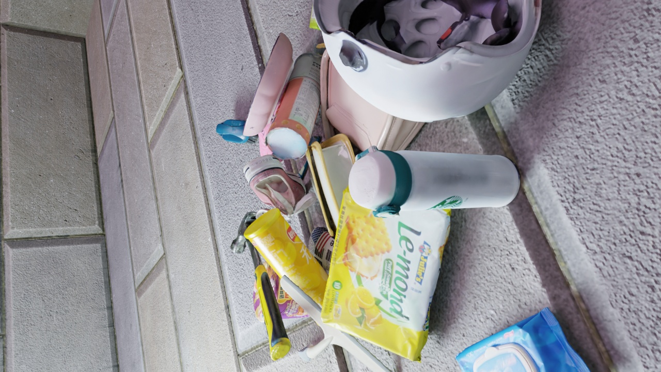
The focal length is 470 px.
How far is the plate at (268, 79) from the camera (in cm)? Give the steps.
Edges: (288, 38), (250, 136)
Real size parallel to the image plane: about 18.7 cm
Size in the image = sqrt((288 - 250)^2 + (136 - 38)^2) = 105 px
Distance = focal length * real size / size in the image = 470 * 18.7 / 105 = 83.7 cm
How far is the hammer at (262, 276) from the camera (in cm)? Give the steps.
Edges: (241, 220), (279, 359)
Real size parallel to the image plane: about 26.0 cm
Size in the image = sqrt((279 - 241)^2 + (359 - 220)^2) = 144 px
Distance = focal length * real size / size in the image = 470 * 26.0 / 144 = 84.9 cm
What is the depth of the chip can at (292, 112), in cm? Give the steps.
Edges: (317, 54), (280, 159)
Real size parallel to the image plane: about 19.0 cm
Size in the image = sqrt((317 - 280)^2 + (159 - 54)^2) = 111 px
Distance = focal length * real size / size in the image = 470 * 19.0 / 111 = 80.5 cm
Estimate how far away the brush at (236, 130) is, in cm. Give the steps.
Edges: (216, 133), (256, 135)
Real size parallel to the image plane: about 9.6 cm
Size in the image = sqrt((256 - 216)^2 + (135 - 133)^2) = 40 px
Distance = focal length * real size / size in the image = 470 * 9.6 / 40 = 112.8 cm
